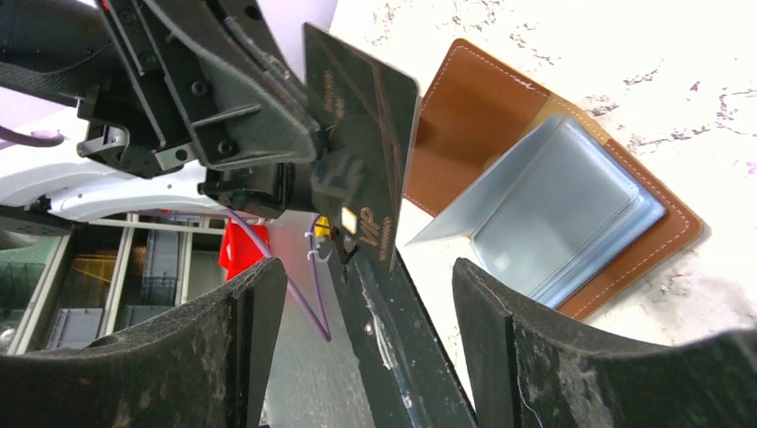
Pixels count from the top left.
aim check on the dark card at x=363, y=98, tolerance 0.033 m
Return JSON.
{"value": false}
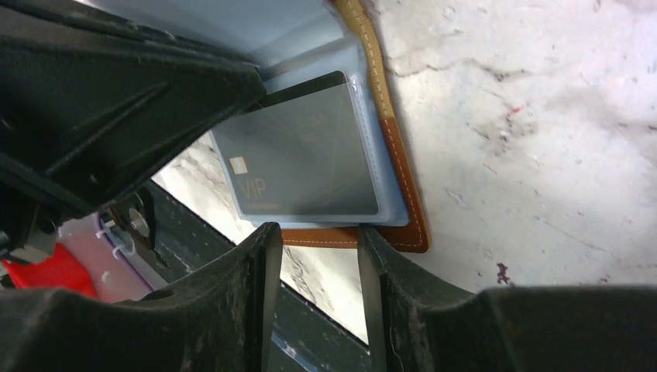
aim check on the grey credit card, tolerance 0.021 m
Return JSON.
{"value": false}
